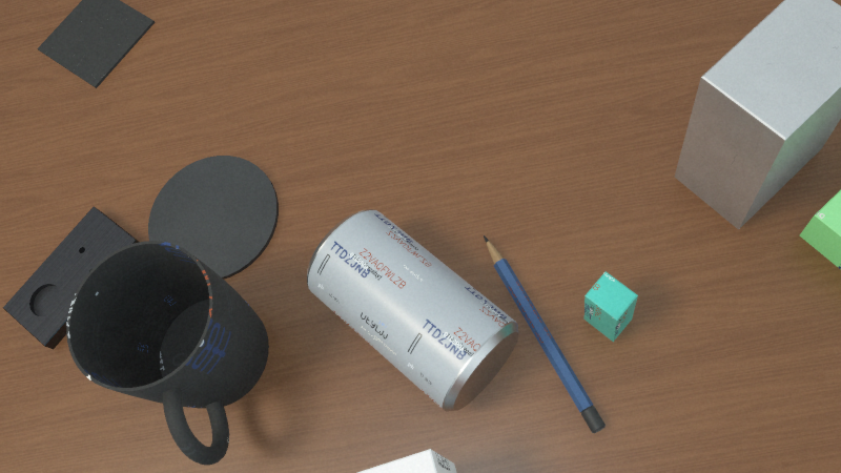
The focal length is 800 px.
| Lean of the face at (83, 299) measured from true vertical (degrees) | 1 |
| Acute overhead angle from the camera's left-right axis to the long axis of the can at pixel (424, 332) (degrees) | 42 |
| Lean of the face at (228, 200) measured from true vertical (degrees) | 90 |
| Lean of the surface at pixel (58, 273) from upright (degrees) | 90 |
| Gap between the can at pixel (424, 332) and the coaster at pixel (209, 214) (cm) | 6 |
